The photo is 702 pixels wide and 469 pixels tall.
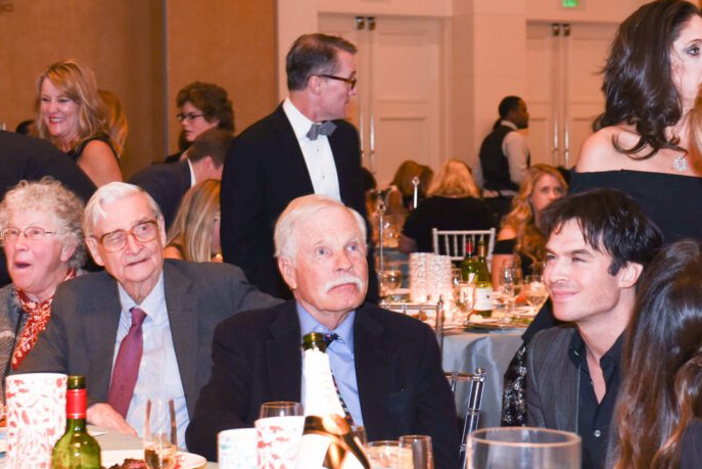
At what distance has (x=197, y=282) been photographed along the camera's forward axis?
365 cm

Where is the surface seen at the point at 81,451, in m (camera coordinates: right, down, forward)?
(-0.45, 0.36, 2.11)

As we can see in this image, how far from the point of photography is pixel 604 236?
3063 mm

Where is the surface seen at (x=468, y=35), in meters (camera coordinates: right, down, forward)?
(1.03, -1.75, 11.29)

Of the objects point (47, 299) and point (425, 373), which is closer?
point (425, 373)

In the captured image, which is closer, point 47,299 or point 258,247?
point 47,299

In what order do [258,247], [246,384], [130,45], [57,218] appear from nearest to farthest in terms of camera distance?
1. [246,384]
2. [57,218]
3. [258,247]
4. [130,45]

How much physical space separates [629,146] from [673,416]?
4.40ft

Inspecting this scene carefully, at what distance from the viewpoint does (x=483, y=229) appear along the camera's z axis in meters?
7.51

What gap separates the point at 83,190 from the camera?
4.85 metres

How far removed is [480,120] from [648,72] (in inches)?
306

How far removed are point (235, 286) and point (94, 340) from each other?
1.42 feet

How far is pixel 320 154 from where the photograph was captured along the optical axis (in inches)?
197

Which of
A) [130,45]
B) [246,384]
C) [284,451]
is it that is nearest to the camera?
[284,451]

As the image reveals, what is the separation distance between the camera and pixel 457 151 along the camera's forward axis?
11.4 meters

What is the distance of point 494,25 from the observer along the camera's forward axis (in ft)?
37.1

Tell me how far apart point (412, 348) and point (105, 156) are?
2809 mm

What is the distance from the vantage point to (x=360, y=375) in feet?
10.2

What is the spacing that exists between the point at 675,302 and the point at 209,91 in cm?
527

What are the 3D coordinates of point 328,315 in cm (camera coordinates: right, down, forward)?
(-6, 20, 317)

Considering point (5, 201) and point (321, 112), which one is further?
point (321, 112)

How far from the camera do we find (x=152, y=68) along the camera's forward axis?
10.1m

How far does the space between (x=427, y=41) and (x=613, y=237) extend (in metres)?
8.79
